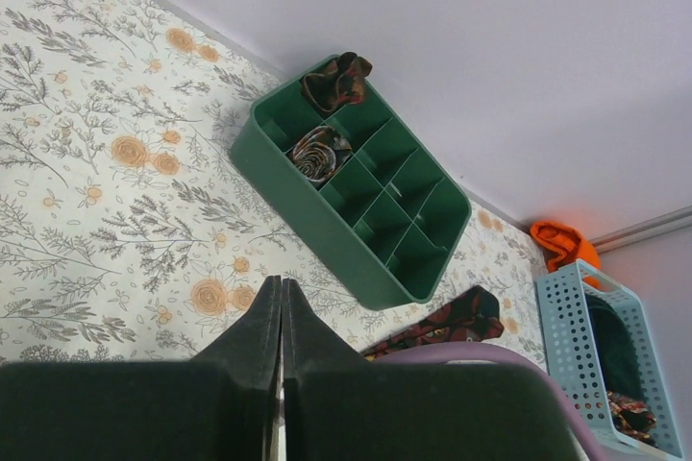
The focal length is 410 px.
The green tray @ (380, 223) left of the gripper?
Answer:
No
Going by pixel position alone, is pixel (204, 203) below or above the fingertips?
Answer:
Above.
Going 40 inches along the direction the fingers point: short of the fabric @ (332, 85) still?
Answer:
No
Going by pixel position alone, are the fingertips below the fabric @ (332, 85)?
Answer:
Yes.
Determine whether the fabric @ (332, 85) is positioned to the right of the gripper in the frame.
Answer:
Yes
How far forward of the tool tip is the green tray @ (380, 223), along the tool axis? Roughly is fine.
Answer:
0.30 meters.
